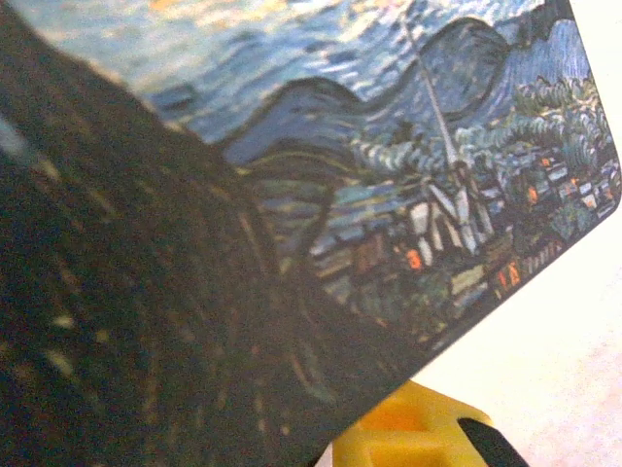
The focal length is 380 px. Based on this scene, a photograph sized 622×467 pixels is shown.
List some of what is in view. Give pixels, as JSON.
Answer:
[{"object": "box", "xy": [321, 196]}]

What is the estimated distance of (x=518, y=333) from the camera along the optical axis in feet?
0.642

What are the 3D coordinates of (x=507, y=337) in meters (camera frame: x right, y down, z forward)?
(0.101, 0.051, 0.189)

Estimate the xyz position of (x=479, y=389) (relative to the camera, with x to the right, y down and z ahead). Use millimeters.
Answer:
(79, 70, 171)

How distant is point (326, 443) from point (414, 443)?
1.4 cm

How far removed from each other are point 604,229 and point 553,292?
0.341 ft

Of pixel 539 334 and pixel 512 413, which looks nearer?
pixel 512 413

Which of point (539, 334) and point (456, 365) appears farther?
point (539, 334)

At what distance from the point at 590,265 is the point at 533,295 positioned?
84 millimetres

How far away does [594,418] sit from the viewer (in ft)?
0.744

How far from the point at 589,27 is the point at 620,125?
3.51 inches

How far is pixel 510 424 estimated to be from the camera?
7.09 inches

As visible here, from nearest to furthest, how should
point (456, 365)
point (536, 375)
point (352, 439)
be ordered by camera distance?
1. point (352, 439)
2. point (456, 365)
3. point (536, 375)

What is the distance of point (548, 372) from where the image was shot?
206mm

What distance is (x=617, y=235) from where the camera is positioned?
0.292 meters

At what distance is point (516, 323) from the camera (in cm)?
19.6

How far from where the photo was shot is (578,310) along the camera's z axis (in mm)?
237

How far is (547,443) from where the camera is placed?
7.69 inches
